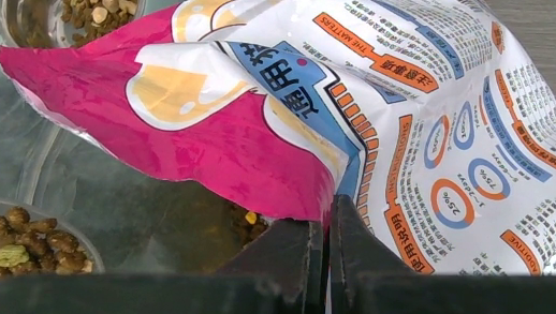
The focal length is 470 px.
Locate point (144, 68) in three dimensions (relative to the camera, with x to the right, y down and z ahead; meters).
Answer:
(-0.043, -0.029, 0.159)

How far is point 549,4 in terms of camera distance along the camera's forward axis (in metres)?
0.402

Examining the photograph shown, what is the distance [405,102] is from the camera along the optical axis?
15.8 cm

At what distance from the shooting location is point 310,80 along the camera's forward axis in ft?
0.507

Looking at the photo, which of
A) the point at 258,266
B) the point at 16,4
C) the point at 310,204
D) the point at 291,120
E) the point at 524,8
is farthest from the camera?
the point at 16,4

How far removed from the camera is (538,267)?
15.8cm

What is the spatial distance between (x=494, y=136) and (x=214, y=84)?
11.7 centimetres

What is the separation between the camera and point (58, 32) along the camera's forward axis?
0.473 meters

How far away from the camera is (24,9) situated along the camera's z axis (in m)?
0.453

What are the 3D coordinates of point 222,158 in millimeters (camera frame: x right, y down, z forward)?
(-15, 0, 133)

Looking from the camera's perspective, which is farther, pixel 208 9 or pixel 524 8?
pixel 524 8

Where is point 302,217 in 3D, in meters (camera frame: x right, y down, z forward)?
(0.006, 0.015, 0.115)

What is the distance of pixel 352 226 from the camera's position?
11.0cm

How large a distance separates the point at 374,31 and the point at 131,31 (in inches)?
3.60

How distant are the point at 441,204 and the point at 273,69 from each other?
77 millimetres

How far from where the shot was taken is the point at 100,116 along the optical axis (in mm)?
147

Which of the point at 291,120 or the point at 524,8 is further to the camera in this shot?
the point at 524,8

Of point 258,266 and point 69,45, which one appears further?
point 69,45

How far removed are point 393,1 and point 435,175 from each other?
2.87 inches

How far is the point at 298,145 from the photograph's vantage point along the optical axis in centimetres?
13.9

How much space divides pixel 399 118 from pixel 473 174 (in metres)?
0.044

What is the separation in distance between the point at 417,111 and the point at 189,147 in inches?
3.10

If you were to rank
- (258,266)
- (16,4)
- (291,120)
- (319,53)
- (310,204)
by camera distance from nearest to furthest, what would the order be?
1. (258,266)
2. (310,204)
3. (291,120)
4. (319,53)
5. (16,4)
